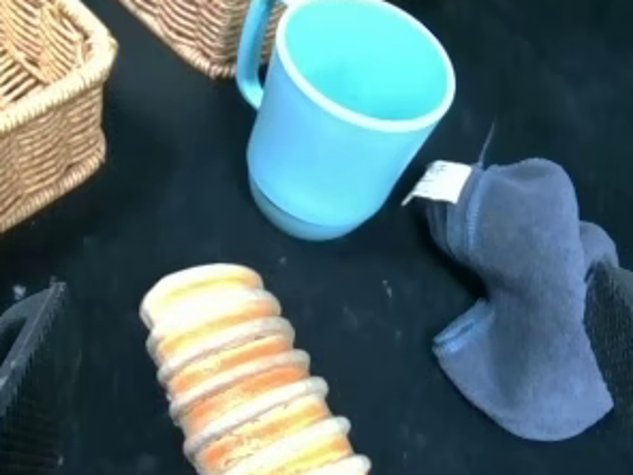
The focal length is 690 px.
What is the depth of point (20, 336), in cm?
9.7
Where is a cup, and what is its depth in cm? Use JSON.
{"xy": [366, 56], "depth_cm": 32.2}
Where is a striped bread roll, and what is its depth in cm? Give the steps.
Pixel: (281, 469)
Endpoints: (197, 468), (323, 400)
Apparent size = sqrt((323 - 197)^2 + (468 - 400)^2) = 143 px
True size ≈ 5.6 cm
Depth = focal length * true size / apparent size = 690 * 5.6 / 143 = 27.0 cm
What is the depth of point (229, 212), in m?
0.351
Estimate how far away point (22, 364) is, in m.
0.093
